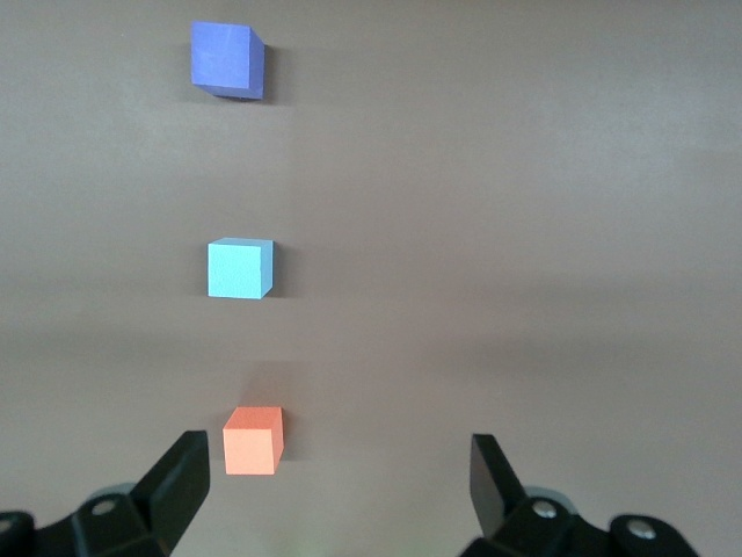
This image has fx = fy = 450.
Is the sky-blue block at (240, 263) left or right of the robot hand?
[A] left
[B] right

[A]

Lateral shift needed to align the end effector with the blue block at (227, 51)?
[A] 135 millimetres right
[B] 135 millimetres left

[B]

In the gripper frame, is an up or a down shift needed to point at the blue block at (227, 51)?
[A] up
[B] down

[A]

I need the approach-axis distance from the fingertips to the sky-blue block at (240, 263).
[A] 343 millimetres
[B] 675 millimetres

[A]

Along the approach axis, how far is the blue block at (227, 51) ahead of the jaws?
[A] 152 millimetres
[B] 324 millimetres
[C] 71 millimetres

[B]

